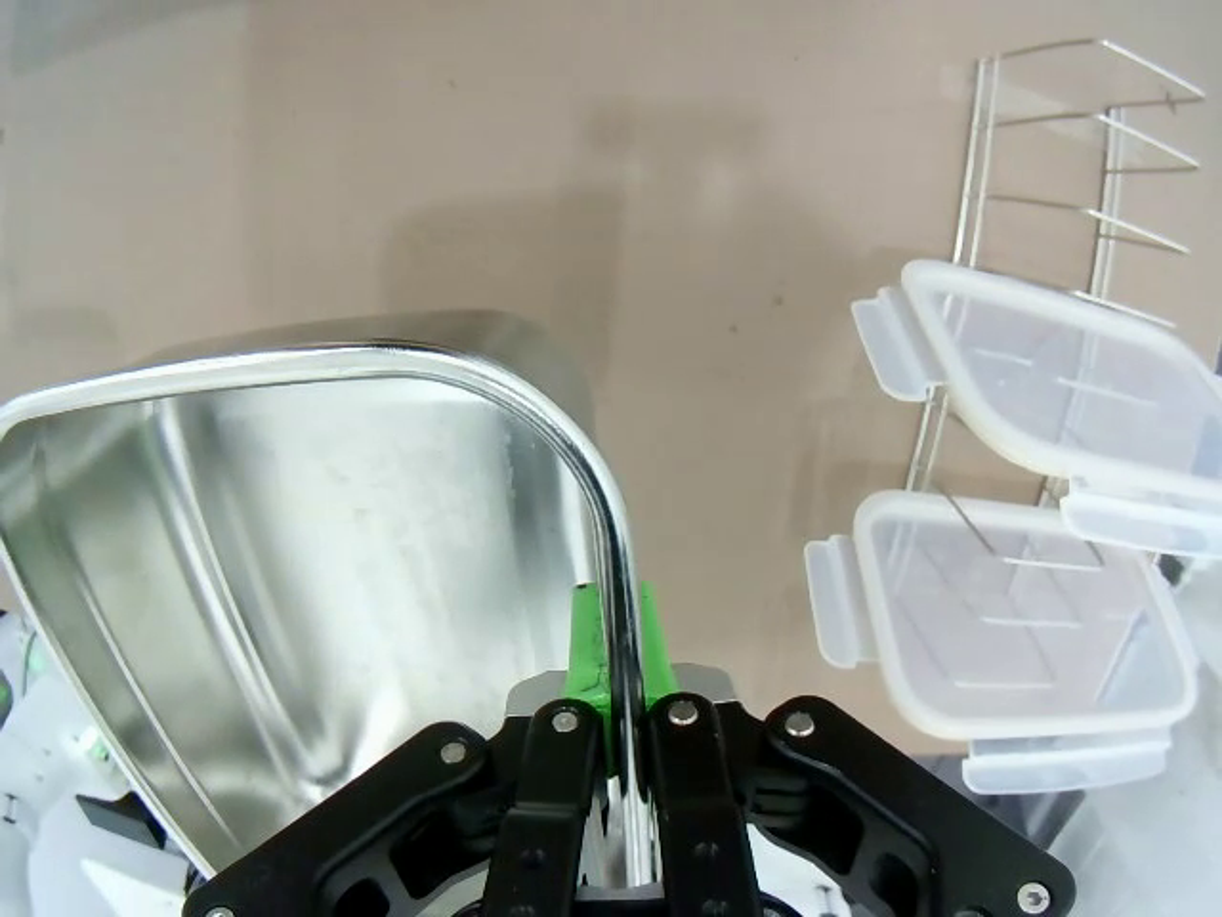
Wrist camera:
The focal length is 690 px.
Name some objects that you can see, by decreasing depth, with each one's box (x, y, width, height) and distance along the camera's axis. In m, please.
1. clear plastic lid: [808, 491, 387, 248], 0.282 m
2. metal wire rack: [905, 38, 300, 453], 0.277 m
3. clear plastic lid: [853, 262, 369, 292], 0.188 m

